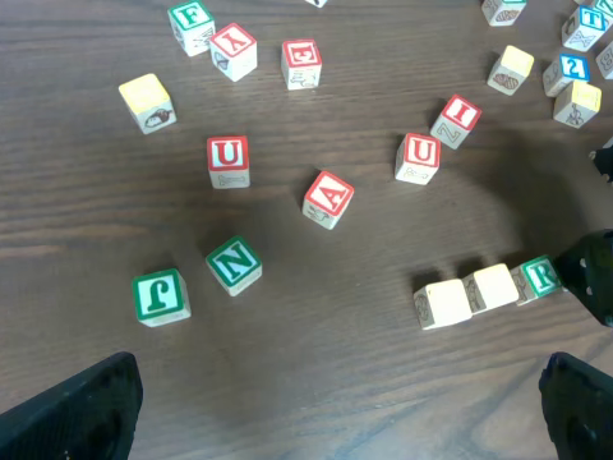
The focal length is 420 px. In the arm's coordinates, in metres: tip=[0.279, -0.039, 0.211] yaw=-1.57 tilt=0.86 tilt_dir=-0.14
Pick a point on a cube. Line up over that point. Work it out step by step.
Cube: pixel (162, 302)
Spot straight below the gripper: (285, 394)
Offset right in the image ~ -0.084 m
Offset up in the image ~ 0.055 m
Image right, in the arm's axes = (cos(yaw), sin(yaw)) = (cos(-1.57), sin(-1.57)) = (0.001, -1.000)
Image up, in the arm's axes = (-sin(yaw), cos(yaw)) = (1.000, 0.001)
Move = offset right * image right + offset up * image up = -0.084 * (0.001, -1.000) + 0.055 * (1.000, 0.001) = (0.055, 0.084) m
New position = tip + move = (0.279, -0.039) + (0.055, 0.084) = (0.334, 0.045) m
Length of the move = sqrt(0.055**2 + 0.084**2) = 0.100 m
Already lined up (within 0.02 m)? 0.100 >= 0.02, so no
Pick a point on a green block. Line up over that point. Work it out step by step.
Green block: pixel (234, 261)
Spot straight below the gripper: (285, 394)
Offset right in the image ~ -0.041 m
Offset up in the image ~ 0.086 m
Image right, in the arm's axes = (cos(yaw), sin(yaw)) = (cos(-1.57), sin(-1.57)) = (0.001, -1.000)
Image up, in the arm's axes = (-sin(yaw), cos(yaw)) = (1.000, 0.001)
Move = offset right * image right + offset up * image up = -0.041 * (0.001, -1.000) + 0.086 * (1.000, 0.001) = (0.086, 0.041) m
New position = tip + move = (0.279, -0.039) + (0.086, 0.041) = (0.365, 0.002) m
Length of the move = sqrt(0.086**2 + 0.041**2) = 0.095 m
Already lined up (within 0.02 m)? 0.095 >= 0.02, so no
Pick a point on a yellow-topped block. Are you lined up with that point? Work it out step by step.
Yellow-topped block: pixel (143, 91)
Spot straight below the gripper: (285, 394)
Offset right in the image ~ -0.125 m
Offset up in the image ~ 0.219 m
Image right, in the arm's axes = (cos(yaw), sin(yaw)) = (cos(-1.57), sin(-1.57)) = (0.001, -1.000)
Image up, in the arm's axes = (-sin(yaw), cos(yaw)) = (1.000, 0.001)
Move = offset right * image right + offset up * image up = -0.125 * (0.001, -1.000) + 0.219 * (1.000, 0.001) = (0.219, 0.125) m
New position = tip + move = (0.279, -0.039) + (0.219, 0.125) = (0.498, 0.086) m
Length of the move = sqrt(0.219**2 + 0.125**2) = 0.252 m
Lined up (within 0.02 m)? 0.252 >= 0.02, so no
